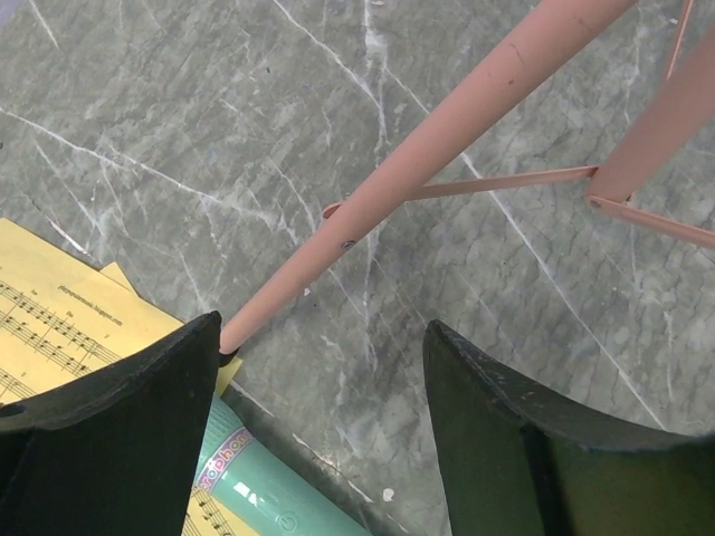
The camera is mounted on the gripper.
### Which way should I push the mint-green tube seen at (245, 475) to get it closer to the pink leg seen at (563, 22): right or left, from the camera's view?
Right

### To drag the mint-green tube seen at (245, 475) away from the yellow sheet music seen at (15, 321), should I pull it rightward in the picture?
Yes

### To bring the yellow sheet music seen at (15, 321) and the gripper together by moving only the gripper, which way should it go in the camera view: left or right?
Left

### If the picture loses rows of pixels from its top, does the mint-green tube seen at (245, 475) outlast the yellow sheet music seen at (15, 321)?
Yes

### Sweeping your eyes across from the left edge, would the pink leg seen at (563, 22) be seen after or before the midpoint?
After

